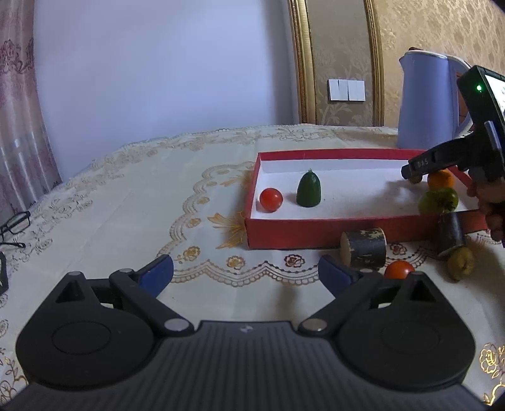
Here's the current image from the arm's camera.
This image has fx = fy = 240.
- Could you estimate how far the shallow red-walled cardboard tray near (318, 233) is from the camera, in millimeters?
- 198 mm.
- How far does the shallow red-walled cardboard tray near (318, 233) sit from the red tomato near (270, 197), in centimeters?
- 8.0 cm.
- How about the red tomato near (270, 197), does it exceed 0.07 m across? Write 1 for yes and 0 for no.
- 0
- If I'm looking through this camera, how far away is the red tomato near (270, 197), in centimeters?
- 26.2 cm.
